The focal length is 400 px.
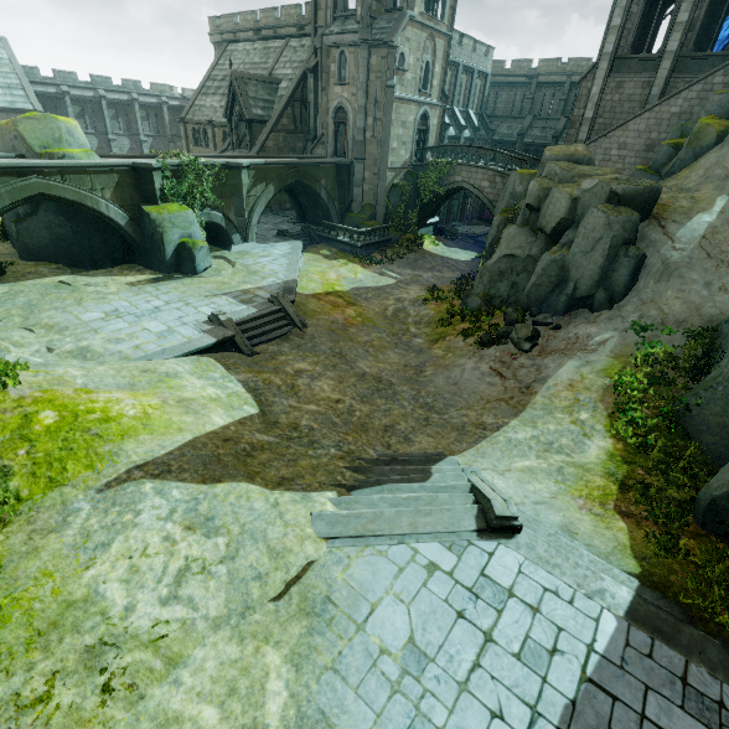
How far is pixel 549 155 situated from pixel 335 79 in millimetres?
18065

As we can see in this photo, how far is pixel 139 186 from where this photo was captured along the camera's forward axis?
19.5 meters

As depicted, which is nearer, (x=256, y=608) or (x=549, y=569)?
(x=256, y=608)

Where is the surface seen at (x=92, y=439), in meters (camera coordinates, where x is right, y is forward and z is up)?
(-5.84, 8.61, -1.61)

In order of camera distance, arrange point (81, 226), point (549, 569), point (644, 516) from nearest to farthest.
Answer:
point (549, 569) → point (644, 516) → point (81, 226)

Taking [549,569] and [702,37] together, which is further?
[702,37]

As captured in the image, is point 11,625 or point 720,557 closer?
point 11,625

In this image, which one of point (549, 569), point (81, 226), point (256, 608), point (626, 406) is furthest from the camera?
point (81, 226)

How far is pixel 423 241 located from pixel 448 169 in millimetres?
5549

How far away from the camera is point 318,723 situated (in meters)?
5.53

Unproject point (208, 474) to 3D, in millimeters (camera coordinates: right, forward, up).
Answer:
(-3363, 8666, -2372)

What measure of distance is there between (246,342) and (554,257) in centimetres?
1302

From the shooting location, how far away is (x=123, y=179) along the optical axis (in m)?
18.9

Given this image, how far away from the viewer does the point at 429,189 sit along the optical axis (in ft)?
103

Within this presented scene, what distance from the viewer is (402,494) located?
9.41 metres

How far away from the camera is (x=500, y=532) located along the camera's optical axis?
8.27 metres

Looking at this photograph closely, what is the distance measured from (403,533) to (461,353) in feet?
33.4

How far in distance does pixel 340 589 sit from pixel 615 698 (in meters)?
4.44

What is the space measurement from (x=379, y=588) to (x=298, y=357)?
9922 millimetres

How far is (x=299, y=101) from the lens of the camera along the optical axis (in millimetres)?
33355

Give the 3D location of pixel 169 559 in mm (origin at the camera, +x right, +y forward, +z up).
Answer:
(-3355, 6922, -3356)

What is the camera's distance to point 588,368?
13.6m

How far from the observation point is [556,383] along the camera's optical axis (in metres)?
13.6
